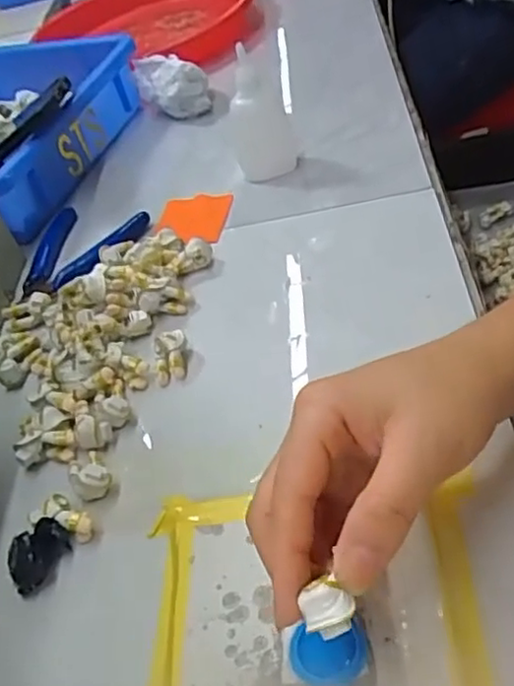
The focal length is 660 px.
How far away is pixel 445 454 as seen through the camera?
0.231 metres

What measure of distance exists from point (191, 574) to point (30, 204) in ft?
1.161

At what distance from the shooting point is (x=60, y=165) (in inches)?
22.46

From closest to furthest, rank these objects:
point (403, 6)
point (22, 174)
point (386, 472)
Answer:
point (386, 472) → point (22, 174) → point (403, 6)

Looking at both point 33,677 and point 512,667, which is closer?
point 512,667

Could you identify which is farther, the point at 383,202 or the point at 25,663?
the point at 383,202

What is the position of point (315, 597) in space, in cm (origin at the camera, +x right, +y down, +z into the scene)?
(1.9, 8.3, 20.9)

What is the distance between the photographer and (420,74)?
44.07 inches

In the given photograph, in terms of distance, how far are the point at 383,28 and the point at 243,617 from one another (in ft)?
2.025

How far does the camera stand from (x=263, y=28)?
74.0 centimetres

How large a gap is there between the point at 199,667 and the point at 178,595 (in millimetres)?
35

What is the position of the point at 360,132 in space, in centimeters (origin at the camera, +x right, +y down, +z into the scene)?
(8.6, -17.2, 54.0)

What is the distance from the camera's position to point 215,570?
29.1 cm

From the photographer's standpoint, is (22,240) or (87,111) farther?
(87,111)

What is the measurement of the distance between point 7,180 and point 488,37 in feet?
2.942

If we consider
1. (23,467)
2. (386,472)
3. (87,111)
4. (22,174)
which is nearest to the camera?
(386,472)

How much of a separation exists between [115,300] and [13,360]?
0.072 m

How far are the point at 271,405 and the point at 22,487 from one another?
14.0 cm

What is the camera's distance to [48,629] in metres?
0.300

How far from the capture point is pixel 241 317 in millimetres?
415

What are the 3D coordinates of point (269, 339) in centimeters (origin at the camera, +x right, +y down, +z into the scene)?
(0.8, -0.2, 39.9)

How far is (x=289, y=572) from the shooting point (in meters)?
0.219

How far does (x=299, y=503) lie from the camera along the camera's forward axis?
226 mm
